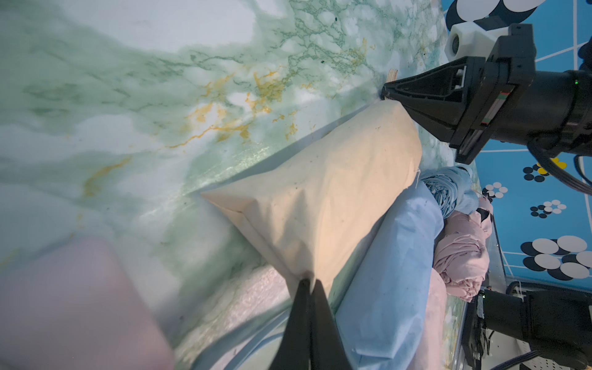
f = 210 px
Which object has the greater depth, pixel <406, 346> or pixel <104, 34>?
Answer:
pixel <406, 346>
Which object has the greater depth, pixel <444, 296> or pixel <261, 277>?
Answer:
pixel <444, 296>
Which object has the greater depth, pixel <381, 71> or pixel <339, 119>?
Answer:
pixel <381, 71>
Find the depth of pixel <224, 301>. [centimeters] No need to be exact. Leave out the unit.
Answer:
11
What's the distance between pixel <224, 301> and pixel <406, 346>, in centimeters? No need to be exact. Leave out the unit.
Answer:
13
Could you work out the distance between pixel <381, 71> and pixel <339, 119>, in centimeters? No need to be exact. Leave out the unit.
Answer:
11
